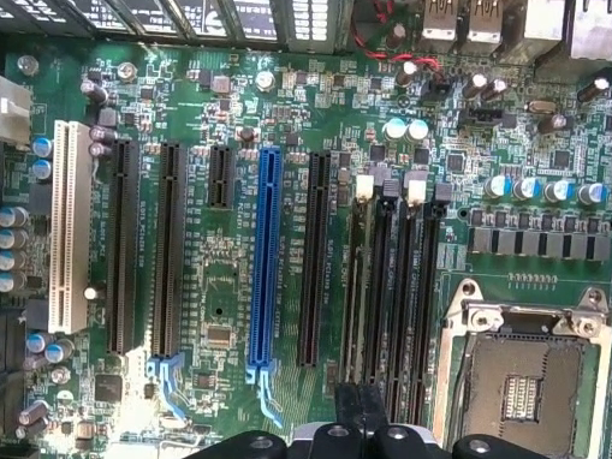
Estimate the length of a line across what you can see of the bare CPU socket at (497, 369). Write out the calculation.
Actual size ≈ 7.6 cm
Endpoints: (438, 365), (606, 379)
Apparent size = √((606 − 438)² + (379 − 365)²) = 169 px
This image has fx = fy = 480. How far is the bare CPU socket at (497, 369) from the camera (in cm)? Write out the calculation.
Distance = focal length × actual size / apparent size = 480 × 7.6 / 169 = 21.6 cm
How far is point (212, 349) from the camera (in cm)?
20.6
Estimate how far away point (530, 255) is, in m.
0.200
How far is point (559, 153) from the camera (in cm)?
20.1
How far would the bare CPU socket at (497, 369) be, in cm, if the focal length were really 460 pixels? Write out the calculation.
Distance = focal length × actual size / apparent size = 460 × 7.6 / 169 = 20.7 cm
